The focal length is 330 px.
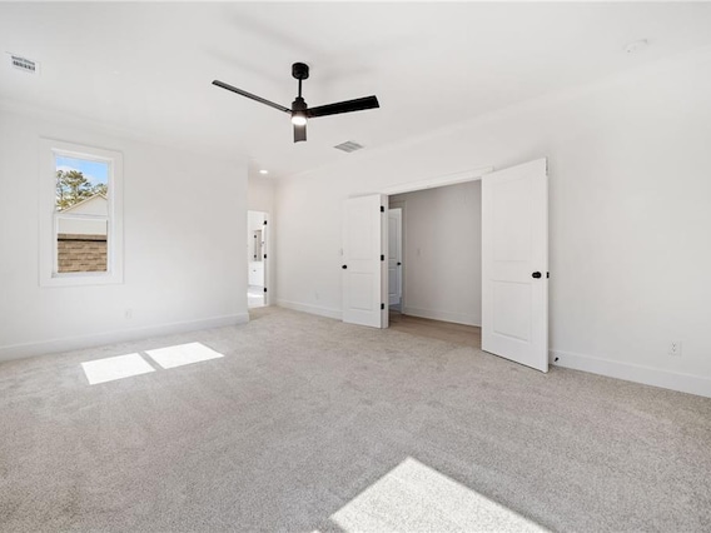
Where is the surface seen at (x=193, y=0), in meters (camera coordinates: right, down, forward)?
(-1.04, -1.70, 2.11)

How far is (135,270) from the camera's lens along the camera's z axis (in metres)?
4.45

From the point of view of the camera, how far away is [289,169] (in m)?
6.26

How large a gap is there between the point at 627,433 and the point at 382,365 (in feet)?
6.40

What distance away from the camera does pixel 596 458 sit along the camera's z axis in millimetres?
1831

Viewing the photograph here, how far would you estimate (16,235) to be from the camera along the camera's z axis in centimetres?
363

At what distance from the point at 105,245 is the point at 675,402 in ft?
20.1

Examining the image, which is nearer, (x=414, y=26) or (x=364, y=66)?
(x=414, y=26)

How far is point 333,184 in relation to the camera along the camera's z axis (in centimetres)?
592

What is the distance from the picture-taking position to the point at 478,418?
2291 millimetres

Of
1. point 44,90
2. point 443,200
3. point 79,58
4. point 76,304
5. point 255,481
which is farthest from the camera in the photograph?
point 443,200

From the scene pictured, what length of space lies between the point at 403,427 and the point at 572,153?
306 cm

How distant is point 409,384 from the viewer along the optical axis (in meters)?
2.89

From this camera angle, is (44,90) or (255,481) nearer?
(255,481)

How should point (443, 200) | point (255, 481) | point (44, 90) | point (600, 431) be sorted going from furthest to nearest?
point (443, 200) → point (44, 90) → point (600, 431) → point (255, 481)

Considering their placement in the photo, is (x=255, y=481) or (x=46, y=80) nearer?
(x=255, y=481)

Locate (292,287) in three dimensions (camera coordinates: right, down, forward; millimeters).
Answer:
(-1312, 434, 6841)

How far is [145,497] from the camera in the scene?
5.07 feet

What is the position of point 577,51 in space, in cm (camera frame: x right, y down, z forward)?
(179, -173, 264)

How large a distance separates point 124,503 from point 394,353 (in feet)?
9.05

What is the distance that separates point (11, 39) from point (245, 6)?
1.90 m

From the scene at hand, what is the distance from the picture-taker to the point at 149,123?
13.4ft

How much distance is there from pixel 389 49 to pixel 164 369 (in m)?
3.57
